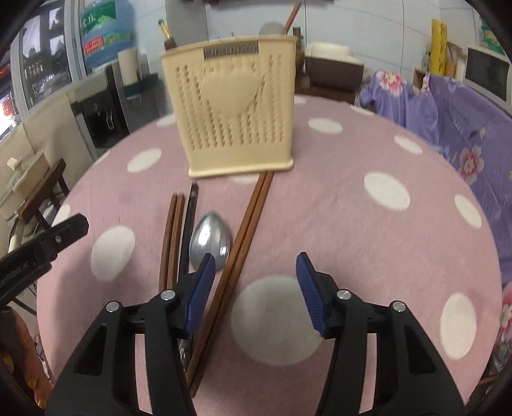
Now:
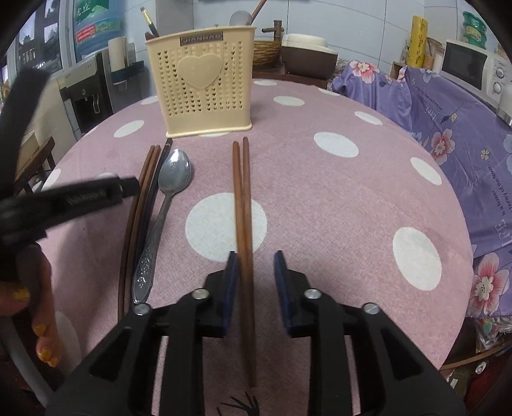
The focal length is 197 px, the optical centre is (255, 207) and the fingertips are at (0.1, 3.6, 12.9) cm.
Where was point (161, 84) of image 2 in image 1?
[182, 109]
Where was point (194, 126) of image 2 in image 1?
[224, 163]
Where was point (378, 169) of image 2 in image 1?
[429, 222]
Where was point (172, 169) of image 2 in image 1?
[206, 244]
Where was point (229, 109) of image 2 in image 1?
[268, 142]
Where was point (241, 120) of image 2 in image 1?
[281, 156]
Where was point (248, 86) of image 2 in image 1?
[289, 113]
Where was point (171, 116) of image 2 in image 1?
[195, 151]
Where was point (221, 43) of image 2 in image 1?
[256, 56]
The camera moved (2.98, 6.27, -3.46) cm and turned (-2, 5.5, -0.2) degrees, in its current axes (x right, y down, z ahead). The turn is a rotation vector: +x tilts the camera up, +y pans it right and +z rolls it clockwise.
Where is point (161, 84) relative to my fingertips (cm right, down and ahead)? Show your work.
Same point in image 1: (182, 109)
Lens distortion: too large to triangulate
Depth ≈ 20.6 cm
Right of the camera ≈ -12.7 cm
Down from the camera ≈ -16.5 cm
From the fingertips = (right, down, depth) - fingertips = (-12.7, -16.5, 20.6) - (0.1, 3.6, 12.9) = (-12.8, -20.1, 7.7) cm
Between the fingers? no
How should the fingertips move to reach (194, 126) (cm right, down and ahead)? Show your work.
Same point in image 1: (224, 163)
Lens distortion: too large to triangulate
Depth ≈ 26.3 cm
Right of the camera ≈ -9.0 cm
Down from the camera ≈ -11.9 cm
From the fingertips = (right, down, depth) - fingertips = (-9.0, -11.9, 26.3) - (0.1, 3.6, 12.9) = (-9.1, -15.5, 13.4) cm
Between the fingers? no
